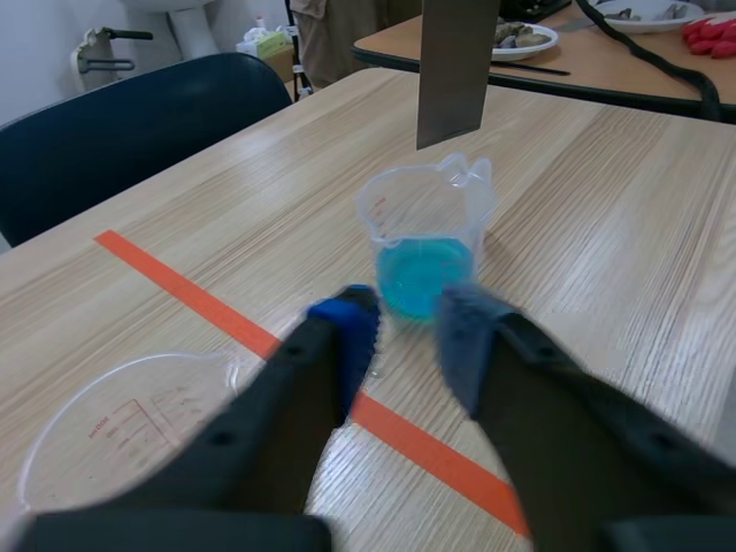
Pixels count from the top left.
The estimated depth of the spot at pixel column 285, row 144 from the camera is 591 millimeters.
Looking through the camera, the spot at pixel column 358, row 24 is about 1182 millimeters away.
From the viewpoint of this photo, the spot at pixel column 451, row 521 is 238 millimeters away.
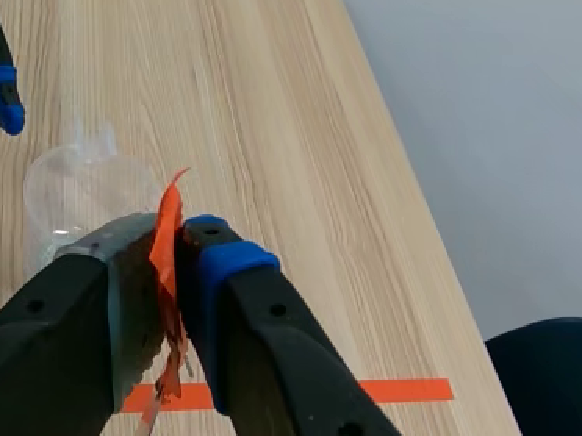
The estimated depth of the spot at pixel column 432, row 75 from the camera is 966 millimeters.
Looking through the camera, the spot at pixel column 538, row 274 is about 1114 millimeters away.
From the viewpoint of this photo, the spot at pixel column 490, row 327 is 1231 millimeters away.
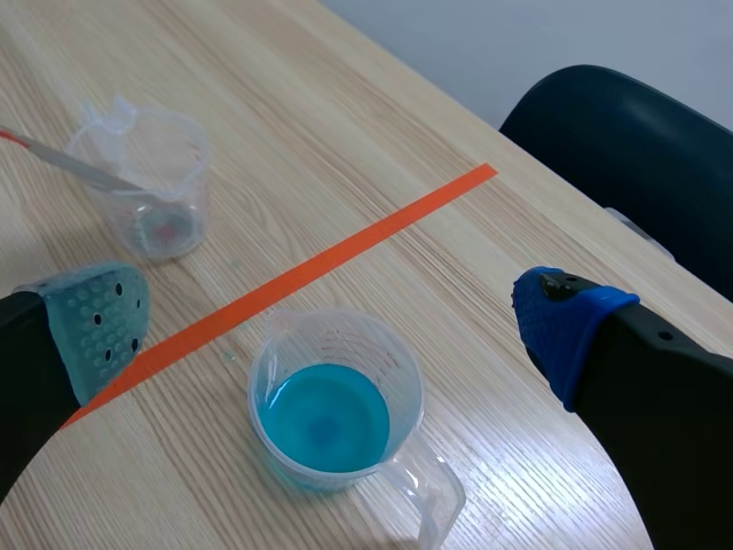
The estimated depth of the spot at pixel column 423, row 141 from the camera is 517 millimeters.
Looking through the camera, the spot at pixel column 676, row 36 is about 980 millimeters away.
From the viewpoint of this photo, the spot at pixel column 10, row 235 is 358 millimeters away.
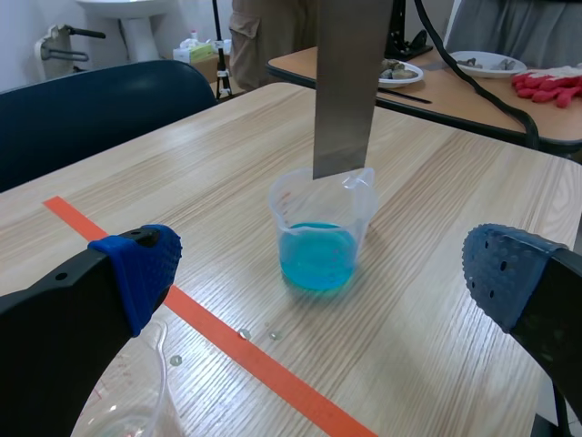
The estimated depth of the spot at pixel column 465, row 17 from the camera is 1110 millimeters.
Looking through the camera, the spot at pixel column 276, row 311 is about 321 millimeters away.
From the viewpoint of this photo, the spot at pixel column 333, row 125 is 243 millimeters away.
